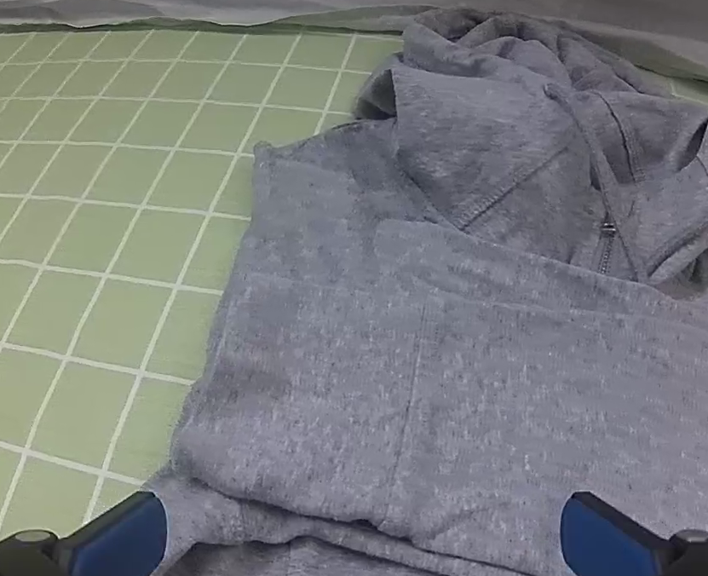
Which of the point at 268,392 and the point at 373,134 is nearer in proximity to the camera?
the point at 268,392

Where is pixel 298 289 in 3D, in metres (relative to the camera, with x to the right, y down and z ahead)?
(-0.022, 0.000, 0.259)

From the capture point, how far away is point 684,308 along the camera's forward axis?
0.250 m

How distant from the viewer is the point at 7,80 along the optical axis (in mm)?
409

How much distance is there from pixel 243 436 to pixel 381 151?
0.168m

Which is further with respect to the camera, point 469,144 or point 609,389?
point 469,144

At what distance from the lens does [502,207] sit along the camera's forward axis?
0.282 metres

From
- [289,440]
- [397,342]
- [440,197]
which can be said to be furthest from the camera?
[440,197]

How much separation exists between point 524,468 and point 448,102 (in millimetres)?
161

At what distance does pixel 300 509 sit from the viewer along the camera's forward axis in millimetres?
200

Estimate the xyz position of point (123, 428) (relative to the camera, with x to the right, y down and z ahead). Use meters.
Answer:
(-0.093, 0.055, 0.242)

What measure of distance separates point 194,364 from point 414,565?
0.406 ft

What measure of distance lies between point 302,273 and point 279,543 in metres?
0.117

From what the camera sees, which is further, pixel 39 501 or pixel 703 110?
pixel 703 110

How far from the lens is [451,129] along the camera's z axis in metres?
0.277

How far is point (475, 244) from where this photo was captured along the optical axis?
0.281m

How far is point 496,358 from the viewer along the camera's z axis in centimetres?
25.1

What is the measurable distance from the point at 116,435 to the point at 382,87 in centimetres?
20.1

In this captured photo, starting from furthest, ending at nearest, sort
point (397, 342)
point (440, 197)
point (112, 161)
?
point (112, 161) > point (440, 197) > point (397, 342)

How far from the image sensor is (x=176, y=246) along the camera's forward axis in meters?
0.302

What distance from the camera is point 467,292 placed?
0.273 metres

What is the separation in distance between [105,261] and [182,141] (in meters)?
0.092

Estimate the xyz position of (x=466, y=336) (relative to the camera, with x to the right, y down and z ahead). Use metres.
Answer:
(0.046, 0.020, 0.257)
